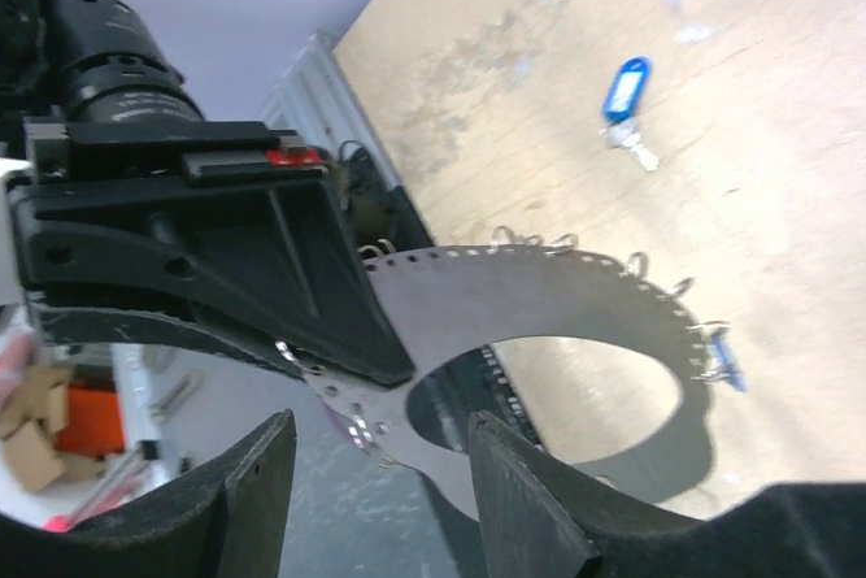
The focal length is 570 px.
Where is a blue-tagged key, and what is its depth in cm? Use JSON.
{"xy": [629, 82], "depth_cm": 40.6}
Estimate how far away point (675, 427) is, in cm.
21.4
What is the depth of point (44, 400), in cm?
216.0
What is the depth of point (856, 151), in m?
0.32
